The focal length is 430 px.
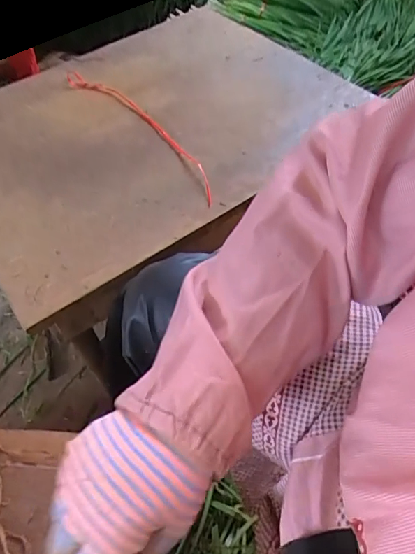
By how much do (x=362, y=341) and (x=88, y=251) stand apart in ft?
1.020

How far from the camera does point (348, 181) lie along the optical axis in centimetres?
26.4

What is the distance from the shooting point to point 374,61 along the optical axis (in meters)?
1.057

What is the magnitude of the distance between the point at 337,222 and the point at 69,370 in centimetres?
72.0

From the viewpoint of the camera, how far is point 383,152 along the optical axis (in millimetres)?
244

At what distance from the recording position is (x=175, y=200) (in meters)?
0.534

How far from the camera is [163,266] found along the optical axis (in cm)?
45.2

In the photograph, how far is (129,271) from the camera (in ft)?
1.584

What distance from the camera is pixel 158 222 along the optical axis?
51.8 cm

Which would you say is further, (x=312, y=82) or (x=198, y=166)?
(x=312, y=82)

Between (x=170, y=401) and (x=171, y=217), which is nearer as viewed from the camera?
(x=170, y=401)

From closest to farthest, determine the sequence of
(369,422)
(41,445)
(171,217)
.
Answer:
(369,422) < (41,445) < (171,217)

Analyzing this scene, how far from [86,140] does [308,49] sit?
83.9 cm

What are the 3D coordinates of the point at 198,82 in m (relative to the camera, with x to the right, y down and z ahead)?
(-0.014, -0.290, 0.641)

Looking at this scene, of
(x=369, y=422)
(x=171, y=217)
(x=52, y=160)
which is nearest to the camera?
(x=369, y=422)

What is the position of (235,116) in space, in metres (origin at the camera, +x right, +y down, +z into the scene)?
(0.040, -0.224, 0.600)

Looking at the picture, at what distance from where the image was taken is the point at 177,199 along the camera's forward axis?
0.534 m

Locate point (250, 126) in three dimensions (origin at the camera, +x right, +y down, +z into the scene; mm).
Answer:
(60, -209, 597)

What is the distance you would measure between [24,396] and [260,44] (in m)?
0.764

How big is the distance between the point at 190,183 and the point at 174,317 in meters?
0.284

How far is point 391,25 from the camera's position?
1.213 metres

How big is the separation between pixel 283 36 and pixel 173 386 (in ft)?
3.775

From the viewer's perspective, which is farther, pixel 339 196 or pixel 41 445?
pixel 41 445
